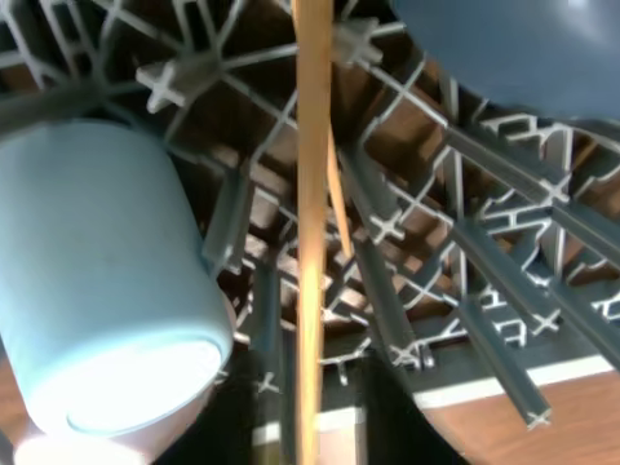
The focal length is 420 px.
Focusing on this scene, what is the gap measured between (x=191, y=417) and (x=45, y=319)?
0.266 feet

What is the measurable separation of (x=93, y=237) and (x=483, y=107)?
169 millimetres

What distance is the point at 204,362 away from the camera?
12.6cm

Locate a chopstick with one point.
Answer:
(310, 194)

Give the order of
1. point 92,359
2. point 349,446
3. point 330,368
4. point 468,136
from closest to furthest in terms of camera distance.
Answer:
point 92,359 < point 468,136 < point 330,368 < point 349,446

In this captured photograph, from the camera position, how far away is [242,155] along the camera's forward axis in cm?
20.3

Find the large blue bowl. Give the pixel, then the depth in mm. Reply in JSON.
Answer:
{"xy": [579, 52], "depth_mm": 107}

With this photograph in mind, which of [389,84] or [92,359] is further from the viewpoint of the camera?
[389,84]

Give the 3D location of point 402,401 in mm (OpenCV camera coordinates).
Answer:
(16, 30, 74)

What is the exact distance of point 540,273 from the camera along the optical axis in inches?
9.40

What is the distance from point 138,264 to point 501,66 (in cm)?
11.9

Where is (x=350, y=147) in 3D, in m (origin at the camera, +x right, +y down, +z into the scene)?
(0.018, -0.038, 0.189)

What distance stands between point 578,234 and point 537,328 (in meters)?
0.076

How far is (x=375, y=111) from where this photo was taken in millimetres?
192

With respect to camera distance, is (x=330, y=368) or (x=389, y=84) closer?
(x=389, y=84)

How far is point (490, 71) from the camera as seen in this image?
0.420ft

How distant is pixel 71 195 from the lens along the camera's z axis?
0.408 feet

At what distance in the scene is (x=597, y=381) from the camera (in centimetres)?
30.5

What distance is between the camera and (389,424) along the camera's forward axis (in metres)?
0.069
